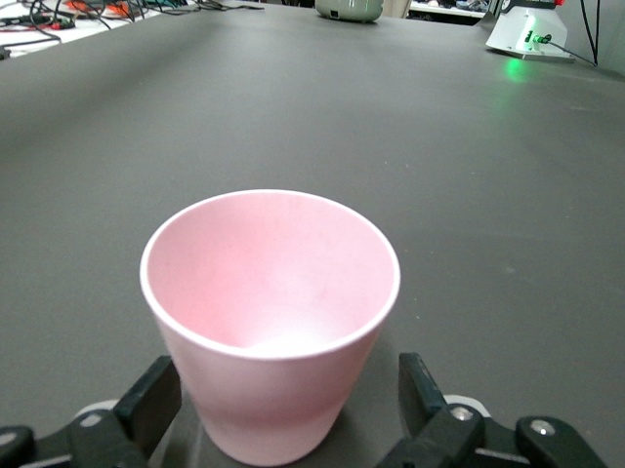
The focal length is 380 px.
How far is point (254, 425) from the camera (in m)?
0.108
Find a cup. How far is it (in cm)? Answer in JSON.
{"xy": [269, 283], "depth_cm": 15.7}
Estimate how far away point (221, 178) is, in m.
0.315
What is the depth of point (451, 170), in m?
0.372
